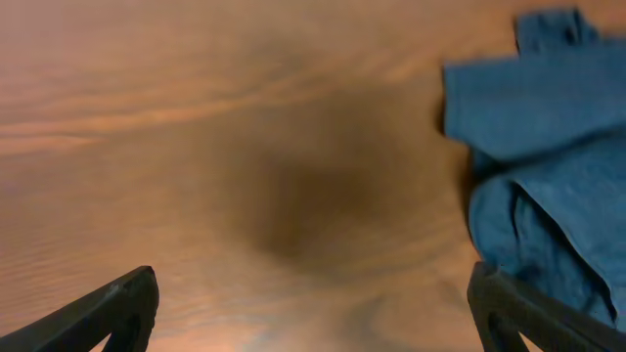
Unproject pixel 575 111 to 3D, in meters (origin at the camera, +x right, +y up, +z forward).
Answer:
(0.204, 0.048, 0.242)

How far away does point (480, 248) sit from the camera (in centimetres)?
24.5

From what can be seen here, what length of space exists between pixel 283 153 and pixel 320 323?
13.6cm

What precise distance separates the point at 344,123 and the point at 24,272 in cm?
27.3

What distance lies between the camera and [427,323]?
8.91 inches

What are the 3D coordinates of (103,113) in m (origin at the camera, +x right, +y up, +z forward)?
(-0.184, 0.054, 0.280)

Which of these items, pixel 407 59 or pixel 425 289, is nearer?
pixel 425 289

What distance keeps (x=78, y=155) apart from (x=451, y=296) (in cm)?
31.9

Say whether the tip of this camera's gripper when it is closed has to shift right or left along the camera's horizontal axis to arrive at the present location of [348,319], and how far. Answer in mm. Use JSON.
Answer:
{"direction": "right", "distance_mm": 28}

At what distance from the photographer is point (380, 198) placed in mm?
260

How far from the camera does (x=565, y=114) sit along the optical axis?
0.24 meters

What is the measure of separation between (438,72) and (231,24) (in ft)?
0.70

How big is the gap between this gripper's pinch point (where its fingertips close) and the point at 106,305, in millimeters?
52

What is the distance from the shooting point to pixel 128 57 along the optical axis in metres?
0.30

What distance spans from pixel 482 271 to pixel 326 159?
0.623ft

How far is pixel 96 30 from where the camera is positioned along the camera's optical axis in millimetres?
314

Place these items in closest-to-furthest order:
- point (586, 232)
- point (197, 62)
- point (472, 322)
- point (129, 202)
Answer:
1. point (586, 232)
2. point (472, 322)
3. point (129, 202)
4. point (197, 62)

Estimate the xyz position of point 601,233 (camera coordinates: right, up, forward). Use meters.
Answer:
(0.183, -0.037, 0.198)

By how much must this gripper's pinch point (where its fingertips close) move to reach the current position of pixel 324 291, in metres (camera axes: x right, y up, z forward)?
(0.011, -0.051, 0.137)

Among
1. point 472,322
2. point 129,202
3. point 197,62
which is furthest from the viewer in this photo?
point 197,62

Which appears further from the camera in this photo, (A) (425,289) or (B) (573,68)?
(B) (573,68)

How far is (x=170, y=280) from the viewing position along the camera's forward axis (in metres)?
0.23

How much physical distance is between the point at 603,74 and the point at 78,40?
0.48 meters

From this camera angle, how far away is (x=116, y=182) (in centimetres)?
25.8

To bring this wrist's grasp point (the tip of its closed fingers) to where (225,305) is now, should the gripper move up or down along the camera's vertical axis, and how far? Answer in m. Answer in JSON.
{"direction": "down", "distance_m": 0.059}

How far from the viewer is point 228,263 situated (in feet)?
0.78

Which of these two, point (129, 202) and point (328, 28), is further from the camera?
point (328, 28)
